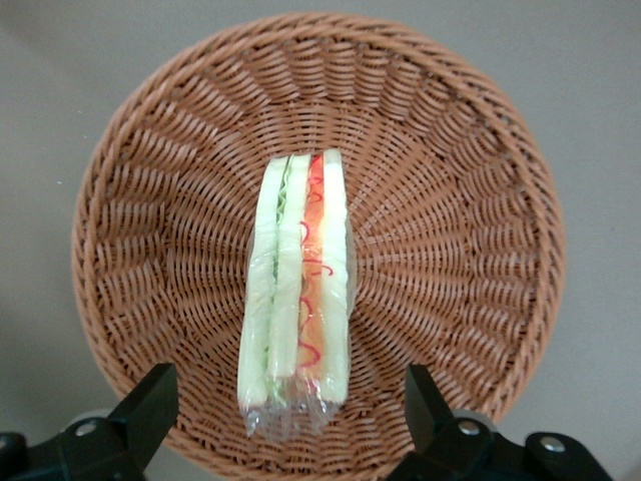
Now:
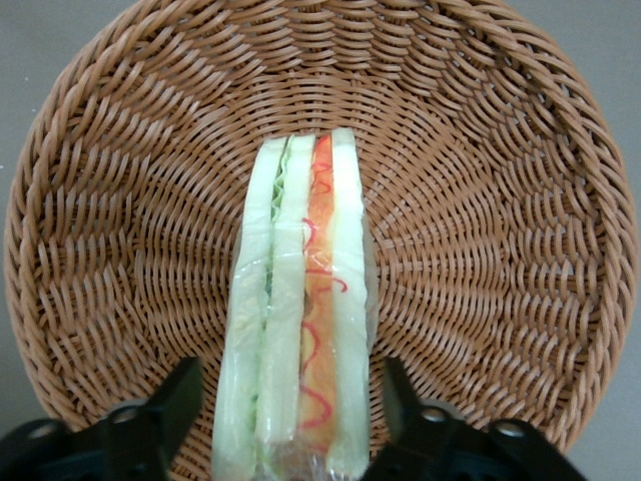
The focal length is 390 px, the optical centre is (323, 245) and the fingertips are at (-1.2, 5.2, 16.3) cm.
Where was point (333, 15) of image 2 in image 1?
[322, 62]
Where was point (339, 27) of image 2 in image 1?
[328, 70]
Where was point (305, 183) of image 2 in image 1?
[303, 194]
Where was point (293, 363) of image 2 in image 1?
[293, 324]
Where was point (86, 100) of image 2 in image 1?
[133, 132]
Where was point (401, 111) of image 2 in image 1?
[380, 133]
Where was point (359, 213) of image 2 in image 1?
[343, 217]
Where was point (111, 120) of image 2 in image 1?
[151, 146]
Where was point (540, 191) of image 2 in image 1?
[492, 196]
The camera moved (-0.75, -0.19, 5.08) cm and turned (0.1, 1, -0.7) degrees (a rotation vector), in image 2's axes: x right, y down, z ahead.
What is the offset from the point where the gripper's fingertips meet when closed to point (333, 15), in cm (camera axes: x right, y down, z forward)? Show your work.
Same point in image 1: (322, 62)
Lens distortion: small
With the camera's turn undone = (322, 62) rotated by (-0.1, -1, 0.7) degrees = (317, 63)
Parallax in y = 63 - 15 = 48 px
Pixels from centre = 63 - 245 = -182 px
Depth = (focal length · move down - pixels from centre · move ahead) / parallax = (390 · (-0.19) - (-182) · 5.08) / 48 = (-74.1 - (-924.56)) / 48 = 850.46 / 48 = 17.7 cm
Right of the camera = (x - centre x) · depth / focal length = (333 - 323) · 17.7 / 390 = 0.5 cm
Down from the camera = (y - centre y) · depth / focal length = (15 - 245) · 17.7 / 390 = -10.4 cm
From the fingertips = (right, down, depth) - fingertips = (0.5, -10.4, 17.7) - (-1.2, 5.2, 16.3) = (1.7, -15.6, 1.4) cm
Would closing now pinch that exact spot? no
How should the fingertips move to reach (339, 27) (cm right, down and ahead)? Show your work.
Same point in image 1: (328, 70)
Lens distortion: small
With the camera's turn undone = (328, 70) rotated by (-0.1, -1, 0.7) degrees = (323, 71)
Parallax in y = 71 - 27 = 44 px
Pixels from centre = 71 - 245 = -174 px
Depth = (focal length · move down - pixels from centre · move ahead) / parallax = (390 · (-0.19) - (-174) · 5.08) / 44 = (-74.1 - (-883.92)) / 44 = 809.82 / 44 = 18.4 cm
Right of the camera = (x - centre x) · depth / focal length = (339 - 323) · 18.4 / 390 = 0.8 cm
Down from the camera = (y - centre y) · depth / focal length = (27 - 245) · 18.4 / 390 = -10.3 cm
From the fingertips = (right, down, depth) - fingertips = (0.8, -10.3, 18.4) - (-1.2, 5.2, 16.3) = (2.0, -15.5, 2.1) cm
Would closing now pinch that exact spot? no
